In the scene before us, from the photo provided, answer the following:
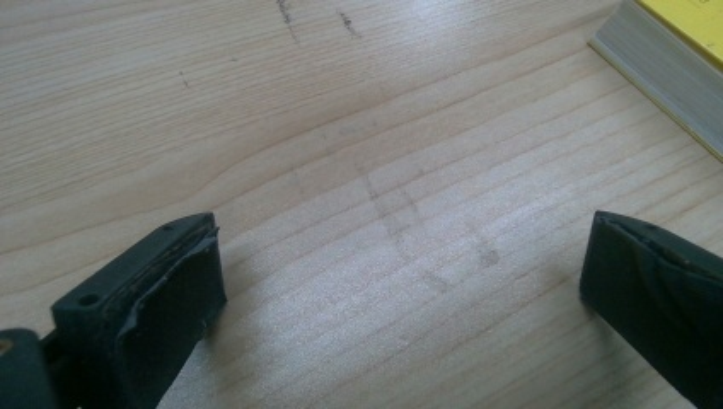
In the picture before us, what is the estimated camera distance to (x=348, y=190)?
4.32 inches

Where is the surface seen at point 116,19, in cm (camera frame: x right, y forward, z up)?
(-9.5, 14.3, 7.2)

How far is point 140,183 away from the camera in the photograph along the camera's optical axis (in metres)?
0.111

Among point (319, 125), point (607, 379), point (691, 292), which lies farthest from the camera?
point (319, 125)

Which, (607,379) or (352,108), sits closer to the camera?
(607,379)

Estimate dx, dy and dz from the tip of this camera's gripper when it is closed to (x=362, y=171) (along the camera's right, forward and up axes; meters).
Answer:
(-0.010, 0.000, 0.017)

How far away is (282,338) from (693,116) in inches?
5.57

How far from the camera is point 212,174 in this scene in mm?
113

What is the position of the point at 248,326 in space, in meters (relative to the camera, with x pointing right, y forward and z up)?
(-0.028, 0.093, -0.031)

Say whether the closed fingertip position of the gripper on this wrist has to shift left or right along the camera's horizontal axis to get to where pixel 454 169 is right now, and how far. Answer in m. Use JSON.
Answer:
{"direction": "right", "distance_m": 0.018}

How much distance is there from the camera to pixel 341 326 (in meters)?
0.093

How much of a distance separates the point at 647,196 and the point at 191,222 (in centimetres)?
12.4

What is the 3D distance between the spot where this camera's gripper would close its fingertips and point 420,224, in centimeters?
1.0

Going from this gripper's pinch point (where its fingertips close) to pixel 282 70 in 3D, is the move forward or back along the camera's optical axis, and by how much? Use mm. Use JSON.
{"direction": "forward", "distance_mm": 18}

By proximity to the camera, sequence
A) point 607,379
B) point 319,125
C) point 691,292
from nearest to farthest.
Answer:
point 691,292
point 607,379
point 319,125

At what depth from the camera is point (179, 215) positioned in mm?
107

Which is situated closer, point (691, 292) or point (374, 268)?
point (691, 292)

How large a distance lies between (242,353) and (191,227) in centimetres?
3.6

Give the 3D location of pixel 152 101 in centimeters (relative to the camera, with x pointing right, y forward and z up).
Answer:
(-7.1, 12.5, 3.5)

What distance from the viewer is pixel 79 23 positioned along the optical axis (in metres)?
0.143

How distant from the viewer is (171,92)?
4.99 inches

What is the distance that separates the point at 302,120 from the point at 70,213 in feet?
0.243

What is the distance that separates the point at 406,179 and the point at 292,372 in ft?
0.200

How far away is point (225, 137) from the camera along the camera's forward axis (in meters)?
0.119

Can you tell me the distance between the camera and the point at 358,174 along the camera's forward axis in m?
0.112

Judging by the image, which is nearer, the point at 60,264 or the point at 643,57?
the point at 60,264

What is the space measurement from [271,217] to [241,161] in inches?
0.88
